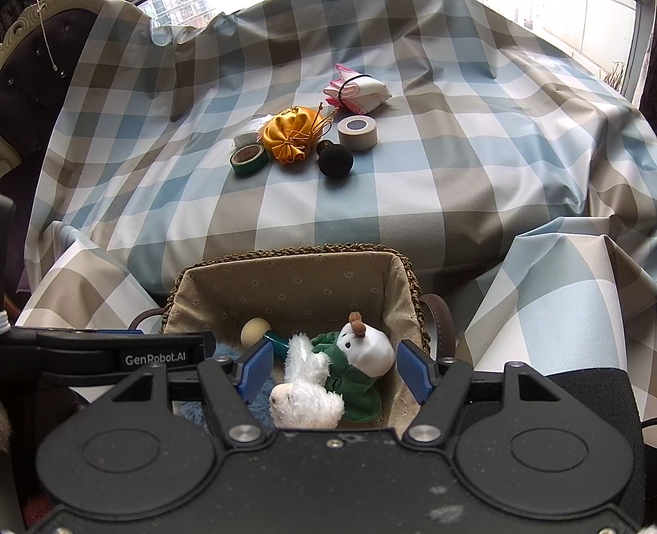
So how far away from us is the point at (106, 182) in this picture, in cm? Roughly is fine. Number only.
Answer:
48
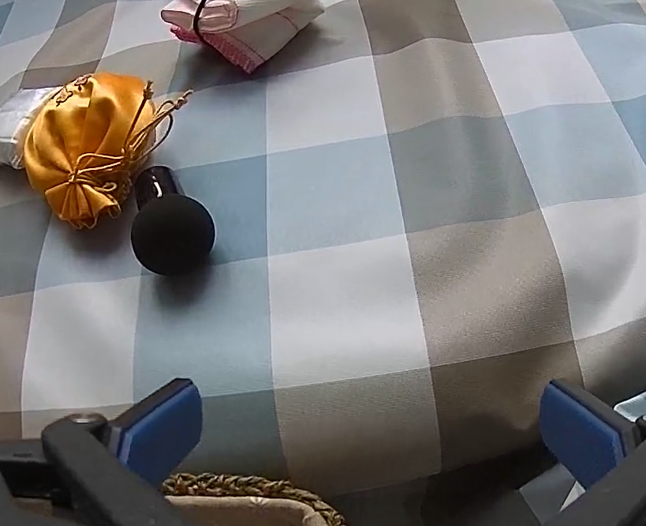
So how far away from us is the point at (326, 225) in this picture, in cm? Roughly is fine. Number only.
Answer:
27
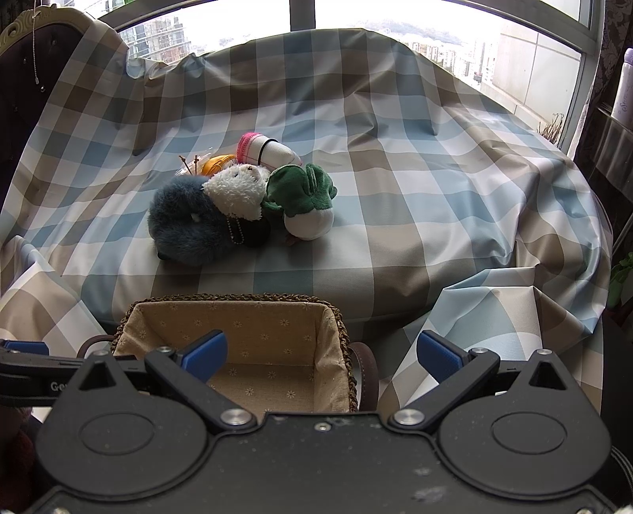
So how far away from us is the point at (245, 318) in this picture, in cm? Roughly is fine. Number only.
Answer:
29
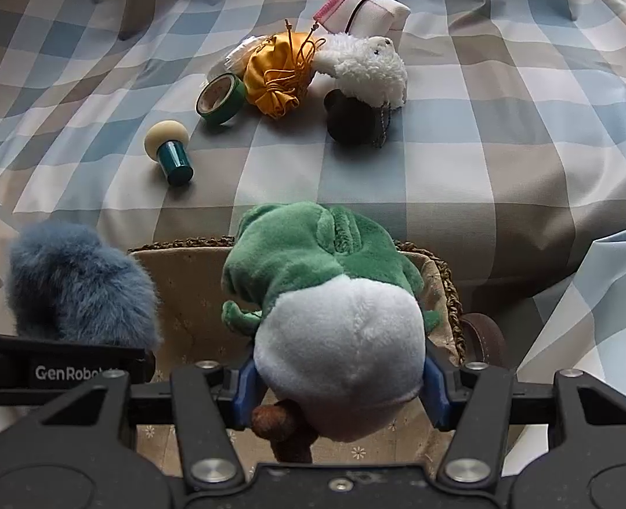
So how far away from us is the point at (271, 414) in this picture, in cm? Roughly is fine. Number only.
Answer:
10
